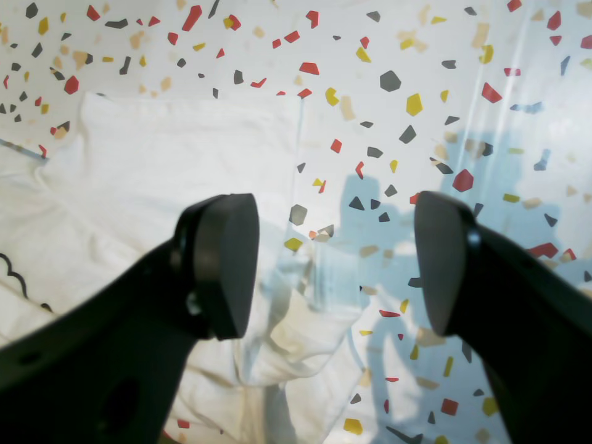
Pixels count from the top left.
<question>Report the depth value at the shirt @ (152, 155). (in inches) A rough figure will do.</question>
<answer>About 10 in.</answer>
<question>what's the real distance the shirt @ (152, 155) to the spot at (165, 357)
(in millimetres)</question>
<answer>About 216 mm.</answer>
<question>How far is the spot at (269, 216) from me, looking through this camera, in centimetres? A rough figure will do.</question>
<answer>About 24 cm.</answer>
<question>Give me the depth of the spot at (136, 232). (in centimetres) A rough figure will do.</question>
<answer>About 24 cm.</answer>
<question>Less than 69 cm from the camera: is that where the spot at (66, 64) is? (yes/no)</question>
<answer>Yes.</answer>
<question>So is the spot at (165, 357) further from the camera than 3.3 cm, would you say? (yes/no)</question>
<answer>Yes.</answer>
